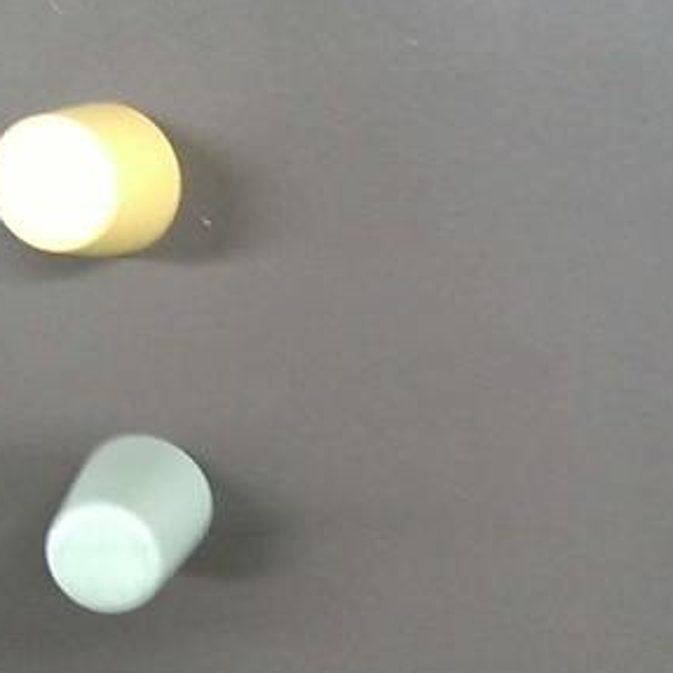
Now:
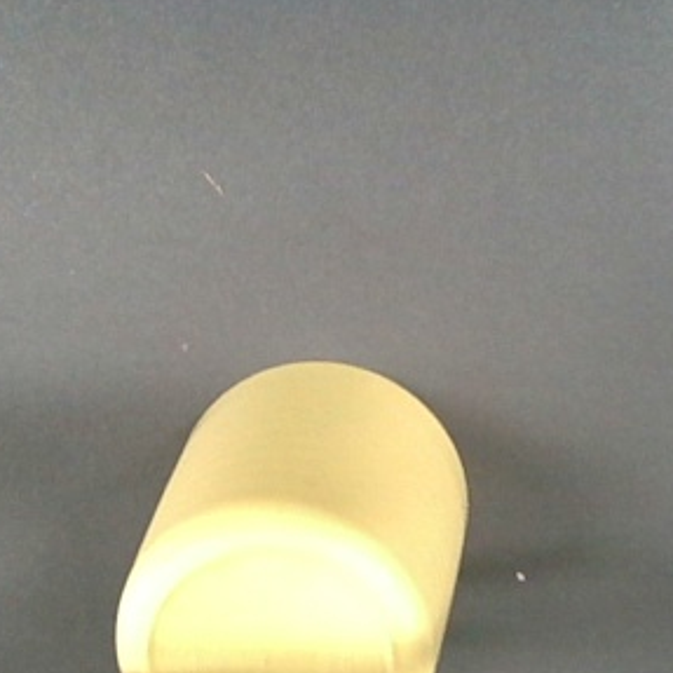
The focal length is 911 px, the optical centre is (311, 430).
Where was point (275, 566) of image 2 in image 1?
[45, 137]
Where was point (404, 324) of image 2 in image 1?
[144, 87]
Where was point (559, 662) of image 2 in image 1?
[224, 274]
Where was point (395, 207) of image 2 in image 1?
[139, 27]
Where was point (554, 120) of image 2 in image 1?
out of view
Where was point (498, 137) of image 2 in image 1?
out of view
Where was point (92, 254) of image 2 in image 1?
out of view
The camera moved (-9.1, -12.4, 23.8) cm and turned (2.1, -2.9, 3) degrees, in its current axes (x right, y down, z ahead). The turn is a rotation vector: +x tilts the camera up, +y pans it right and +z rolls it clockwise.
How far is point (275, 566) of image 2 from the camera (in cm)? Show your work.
In image 1: (45, 137)
Lens distortion: small
Corrected for the turn = (45, 137) rotated by (-2.1, 2.9, -3) degrees = (83, 190)
Shift in y = 190 - 566 = -376 px
Pixels from centre = 190 - 430 = -240 px
Depth = (focal length * move down - pixels from centre * move ahead) / shift = (911 * (-12.4) - (-240) * 23.8) / (-376) = (-11296.4 - (-5712)) / (-376) = -5584.4 / (-376) = 14.9 cm
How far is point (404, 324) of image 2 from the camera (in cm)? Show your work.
In image 1: (144, 87)
Lens distortion: small
Corrected for the turn = (144, 87) rotated by (-2.1, 2.9, -3) degrees = (177, 135)
Shift in x = 177 - 404 = -227 px
Pixels from centre = 177 - 311 = -134 px
Depth = (focal length * move right - pixels from centre * move ahead) / shift = (911 * (-9.1) - (-134) * 23.8) / (-227) = (-8290.1 - (-3189.2)) / (-227) = -5100.9 / (-227) = 22.5 cm
